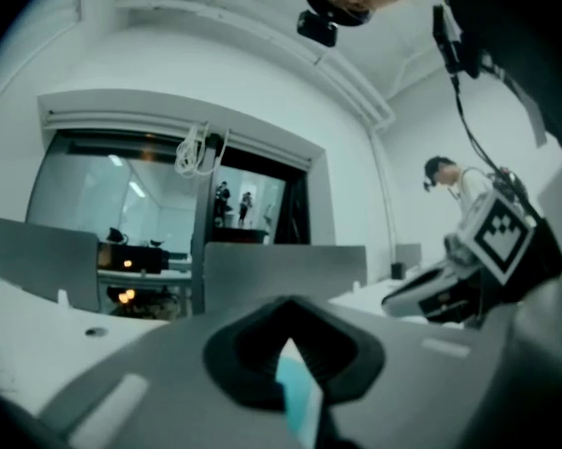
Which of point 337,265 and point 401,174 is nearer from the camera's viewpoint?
point 337,265

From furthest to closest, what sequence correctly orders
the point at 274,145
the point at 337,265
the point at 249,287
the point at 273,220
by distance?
the point at 273,220 > the point at 274,145 > the point at 337,265 > the point at 249,287

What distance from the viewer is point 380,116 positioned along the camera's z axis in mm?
1560

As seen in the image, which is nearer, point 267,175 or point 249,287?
point 249,287

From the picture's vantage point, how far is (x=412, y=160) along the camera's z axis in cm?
150.7

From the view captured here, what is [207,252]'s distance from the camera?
1.371ft

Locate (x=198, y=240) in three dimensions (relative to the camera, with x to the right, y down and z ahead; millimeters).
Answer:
(-432, 86, 729)

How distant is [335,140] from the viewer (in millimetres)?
1205

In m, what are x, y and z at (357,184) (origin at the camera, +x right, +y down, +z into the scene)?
(0.696, -0.369, 1.241)

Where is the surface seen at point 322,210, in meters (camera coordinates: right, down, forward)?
(0.302, -0.105, 1.051)

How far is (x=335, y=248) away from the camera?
65.0 cm

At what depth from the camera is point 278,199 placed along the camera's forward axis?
4.580ft

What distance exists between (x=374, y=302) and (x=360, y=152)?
1570 millimetres

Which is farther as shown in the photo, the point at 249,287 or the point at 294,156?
the point at 294,156

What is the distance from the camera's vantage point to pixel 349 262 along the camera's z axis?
0.683m

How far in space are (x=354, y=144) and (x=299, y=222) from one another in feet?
3.627

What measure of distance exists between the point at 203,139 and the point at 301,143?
66.5 centimetres

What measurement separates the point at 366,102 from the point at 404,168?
3.303 feet

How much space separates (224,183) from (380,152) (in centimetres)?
198.8

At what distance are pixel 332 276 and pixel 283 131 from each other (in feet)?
3.005

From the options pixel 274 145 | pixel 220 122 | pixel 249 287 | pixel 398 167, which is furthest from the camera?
pixel 398 167

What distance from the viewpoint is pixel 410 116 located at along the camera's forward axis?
1457mm

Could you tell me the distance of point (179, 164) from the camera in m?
0.697
